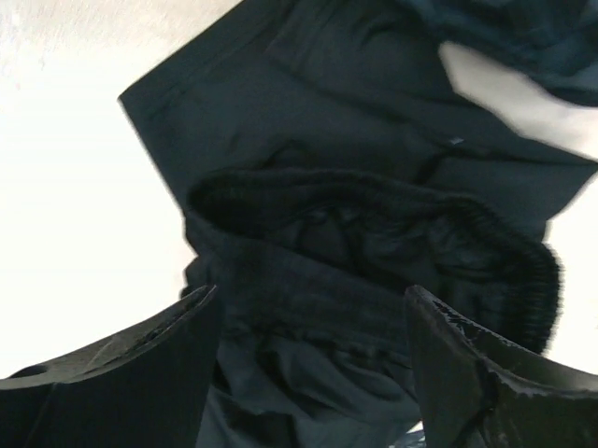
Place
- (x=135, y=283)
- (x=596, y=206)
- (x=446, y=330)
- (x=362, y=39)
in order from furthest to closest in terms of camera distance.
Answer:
(x=596, y=206), (x=135, y=283), (x=362, y=39), (x=446, y=330)

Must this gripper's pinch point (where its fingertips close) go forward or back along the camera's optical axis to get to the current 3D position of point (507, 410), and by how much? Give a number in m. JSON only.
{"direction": "back", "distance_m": 0.088}

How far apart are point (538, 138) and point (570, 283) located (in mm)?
122

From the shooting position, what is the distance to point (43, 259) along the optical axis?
24.8 cm

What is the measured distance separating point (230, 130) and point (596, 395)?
0.741 feet

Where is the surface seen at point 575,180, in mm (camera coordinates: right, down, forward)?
(186, -29, 254)

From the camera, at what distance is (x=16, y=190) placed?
0.24m

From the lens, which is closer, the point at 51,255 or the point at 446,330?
the point at 446,330

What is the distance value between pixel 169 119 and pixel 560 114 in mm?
263

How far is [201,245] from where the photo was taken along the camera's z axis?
18.7cm

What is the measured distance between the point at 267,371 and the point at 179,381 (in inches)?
3.87

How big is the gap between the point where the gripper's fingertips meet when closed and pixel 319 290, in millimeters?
71

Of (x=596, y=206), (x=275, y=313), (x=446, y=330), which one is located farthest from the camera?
(x=596, y=206)

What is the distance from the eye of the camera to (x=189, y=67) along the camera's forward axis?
0.764ft

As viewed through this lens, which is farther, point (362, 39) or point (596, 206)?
point (596, 206)

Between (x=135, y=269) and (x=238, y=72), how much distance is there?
0.441 feet

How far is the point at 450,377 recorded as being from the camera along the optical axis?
8.9 cm

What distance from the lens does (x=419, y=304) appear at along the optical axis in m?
0.12

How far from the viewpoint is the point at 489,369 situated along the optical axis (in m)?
0.07

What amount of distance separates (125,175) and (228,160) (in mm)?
60

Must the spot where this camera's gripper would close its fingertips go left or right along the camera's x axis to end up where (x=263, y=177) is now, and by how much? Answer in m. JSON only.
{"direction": "left", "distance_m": 0.023}

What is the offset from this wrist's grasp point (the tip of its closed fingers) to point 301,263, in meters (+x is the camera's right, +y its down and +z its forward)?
(-0.004, -0.005, 0.065)

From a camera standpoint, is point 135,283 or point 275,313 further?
point 135,283

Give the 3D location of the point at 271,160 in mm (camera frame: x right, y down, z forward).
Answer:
(-16, -39, 248)

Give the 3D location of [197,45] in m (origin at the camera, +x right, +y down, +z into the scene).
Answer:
(-0.057, -0.101, 0.233)

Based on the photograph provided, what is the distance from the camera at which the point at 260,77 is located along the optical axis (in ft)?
0.78

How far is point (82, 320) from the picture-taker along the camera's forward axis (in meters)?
0.26
